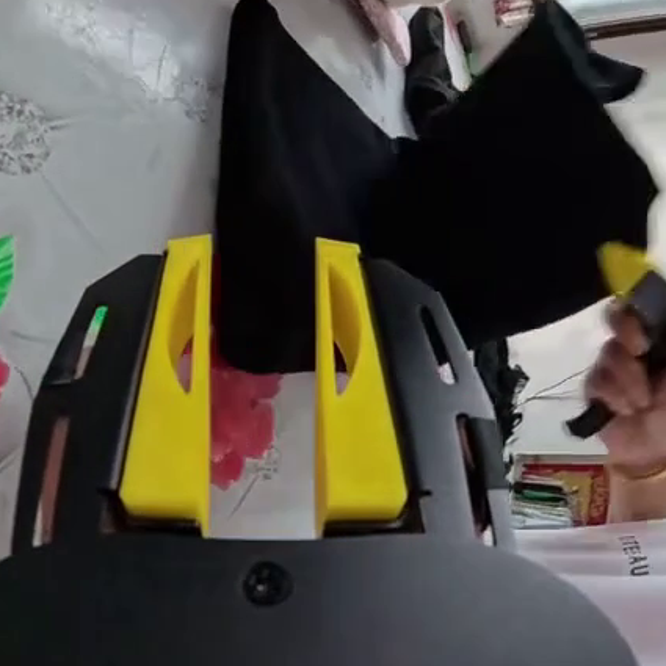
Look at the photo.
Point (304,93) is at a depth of three hundred thirty-five millimetres.
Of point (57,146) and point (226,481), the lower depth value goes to point (57,146).
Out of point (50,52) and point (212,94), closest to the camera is point (50,52).
